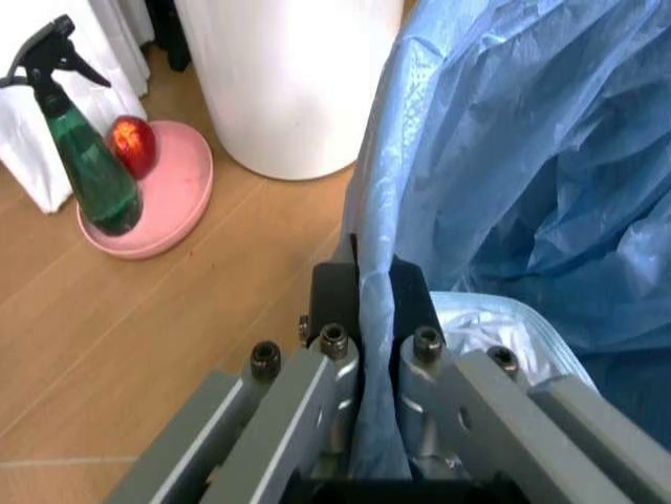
Operator: Range to the point at (91, 411)? Use mm. Answer in a sentence.
Robot: The point at (91, 411) has a depth from the camera of 451 millimetres.
Operator: The point at (398, 345) is how far from the camera? Use mm. Answer in a sentence.
Robot: The distance from the camera to the point at (398, 345) is 96 millimetres.
Operator: Which is nearer to us in this shot, the point at (415, 71) or the point at (23, 335)? Answer in a sentence.
Robot: Of the point at (415, 71) and the point at (23, 335), the one in front from the camera's view is the point at (415, 71).
